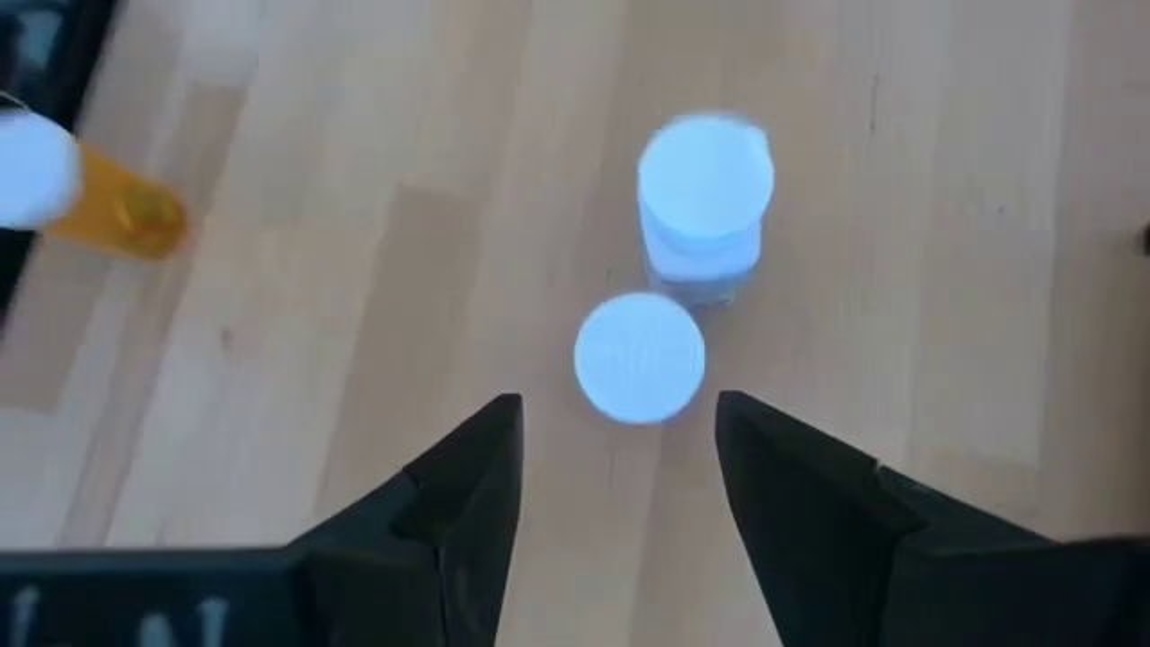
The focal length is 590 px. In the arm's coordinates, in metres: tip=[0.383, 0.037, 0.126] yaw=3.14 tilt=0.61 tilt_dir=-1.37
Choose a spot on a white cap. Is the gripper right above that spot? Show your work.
White cap: at (640, 351)
Where the gripper would land: (645, 444)
Gap right in the image ≈ 0.001 m
Gap up in the image ≈ 0.024 m
Image right, in the arm's axes = (cos(yaw), sin(yaw)) = (cos(3.14), sin(3.14)) = (-1.000, 0.002)
Image up, in the arm's axes = (-sin(yaw), cos(yaw)) = (-0.002, -1.000)
Move = gap right * image right + gap up * image up = 0.001 * (-1.000, 0.002) + 0.024 * (-0.002, -1.000) = (-0.001, -0.024) m
New position = tip + move = (0.383, 0.037) + (-0.001, -0.024) = (0.382, 0.013) m
Distance to move = sqrt((-0.001)^2 + (-0.024)^2) = 0.024 m
Lined up (within 0.02 m)? 0.024 >= 0.02, so no
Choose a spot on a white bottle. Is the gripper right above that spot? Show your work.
White bottle: at (705, 162)
Where the gripper would land: (645, 444)
Gap right in the image ≈ 0.021 m
Gap up in the image ≈ 0.078 m
Image right, in the arm's axes = (cos(yaw), sin(yaw)) = (cos(3.14), sin(3.14)) = (-1.000, 0.002)
Image up, in the arm's axes = (-sin(yaw), cos(yaw)) = (-0.002, -1.000)
Move = gap right * image right + gap up * image up = 0.021 * (-1.000, 0.002) + 0.078 * (-0.002, -1.000) = (-0.021, -0.078) m
New position = tip + move = (0.383, 0.037) + (-0.021, -0.078) = (0.362, -0.041) m
Distance to move = sqrt((-0.021)^2 + (-0.078)^2) = 0.081 m
Lined up (within 0.02 m)? 0.081 >= 0.02, so no
